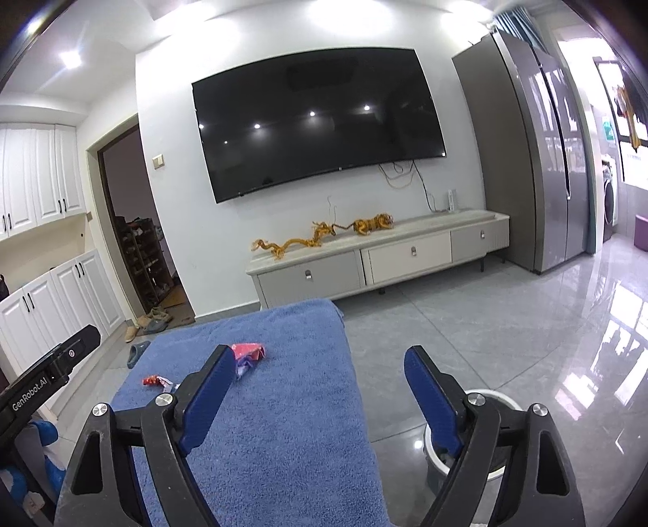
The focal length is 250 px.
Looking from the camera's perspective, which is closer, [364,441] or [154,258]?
[364,441]

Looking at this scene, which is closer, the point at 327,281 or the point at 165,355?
the point at 165,355

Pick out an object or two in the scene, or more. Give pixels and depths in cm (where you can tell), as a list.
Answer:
- pink packet (249, 350): 47.0 cm
- white-rimmed trash bin (437, 460)

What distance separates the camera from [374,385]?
92.9cm

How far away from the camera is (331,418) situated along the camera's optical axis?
32.0cm

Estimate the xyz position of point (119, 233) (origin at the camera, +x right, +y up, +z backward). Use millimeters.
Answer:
(-2228, 551, -2070)

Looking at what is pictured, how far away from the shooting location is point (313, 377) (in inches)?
16.17

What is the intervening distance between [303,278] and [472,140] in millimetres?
1686

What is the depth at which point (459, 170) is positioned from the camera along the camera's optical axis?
1529 mm

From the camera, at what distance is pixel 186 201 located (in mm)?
1433

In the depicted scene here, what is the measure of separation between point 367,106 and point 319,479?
5.652 ft

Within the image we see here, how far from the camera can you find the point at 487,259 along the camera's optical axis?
168.7 centimetres

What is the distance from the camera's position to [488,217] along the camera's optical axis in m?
1.405

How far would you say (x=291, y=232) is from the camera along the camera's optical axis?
1.579m

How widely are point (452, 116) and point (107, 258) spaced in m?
3.322

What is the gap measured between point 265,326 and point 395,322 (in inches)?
34.78

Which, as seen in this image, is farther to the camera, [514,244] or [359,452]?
[514,244]

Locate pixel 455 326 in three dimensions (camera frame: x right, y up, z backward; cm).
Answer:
(69.1, -22.0, -112.1)
